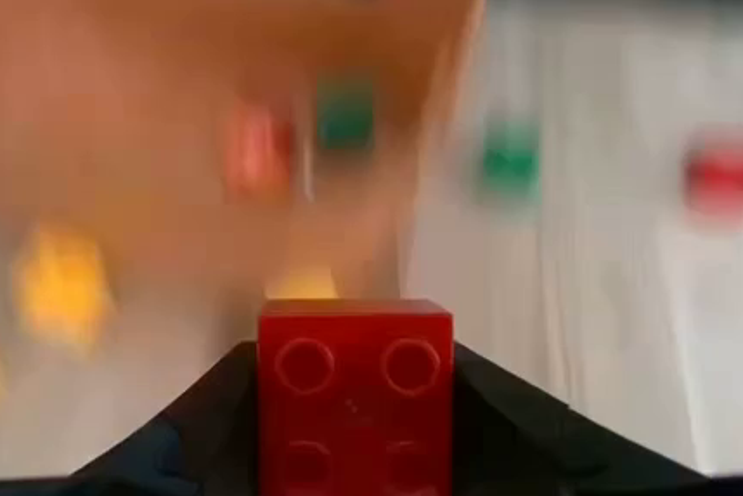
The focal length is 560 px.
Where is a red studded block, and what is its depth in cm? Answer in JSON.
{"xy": [357, 396], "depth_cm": 8.6}
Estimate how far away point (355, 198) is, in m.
0.305
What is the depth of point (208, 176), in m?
0.309
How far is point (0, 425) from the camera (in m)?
0.246
